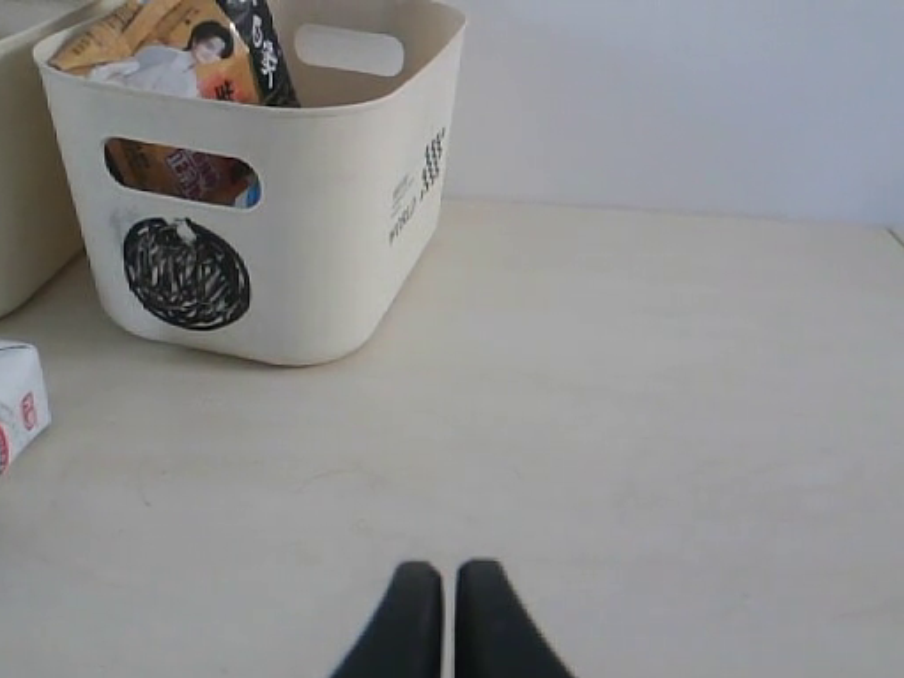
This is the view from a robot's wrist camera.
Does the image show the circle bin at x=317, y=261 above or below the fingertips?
Above
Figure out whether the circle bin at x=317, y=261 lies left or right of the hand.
Left
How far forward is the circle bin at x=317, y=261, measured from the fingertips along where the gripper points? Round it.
32 centimeters
